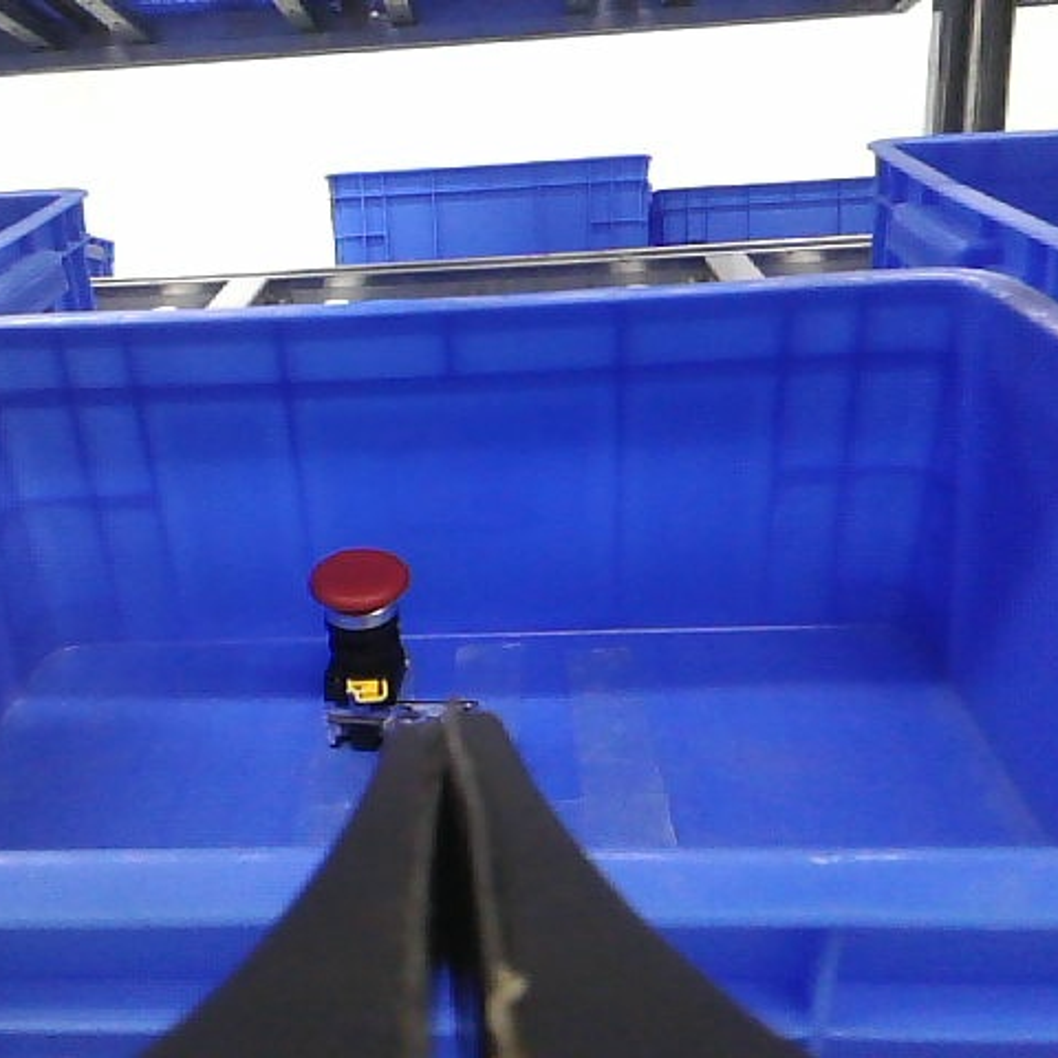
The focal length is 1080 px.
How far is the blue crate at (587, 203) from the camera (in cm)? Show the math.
Actual span ≈ 42.4 cm
Edge pixels: (334, 220), (648, 200)
Span in pixels = √((648 − 334)² + (220 − 200)²) = 315 px
Depth = focal length × actual span ÷ span in pixels = 1080 × 42.4 ÷ 315 = 145.4 cm
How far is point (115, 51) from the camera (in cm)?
200.9
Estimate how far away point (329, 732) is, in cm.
45.0
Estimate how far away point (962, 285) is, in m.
0.420
